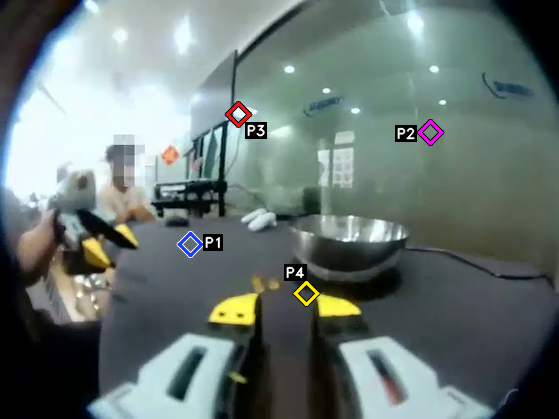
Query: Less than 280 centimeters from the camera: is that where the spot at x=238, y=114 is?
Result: yes
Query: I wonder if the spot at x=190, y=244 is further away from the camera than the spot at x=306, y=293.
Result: yes
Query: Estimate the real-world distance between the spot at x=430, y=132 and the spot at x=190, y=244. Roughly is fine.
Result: about 77 centimeters
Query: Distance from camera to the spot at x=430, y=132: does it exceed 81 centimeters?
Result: no
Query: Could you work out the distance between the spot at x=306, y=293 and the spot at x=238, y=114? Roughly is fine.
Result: about 155 centimeters
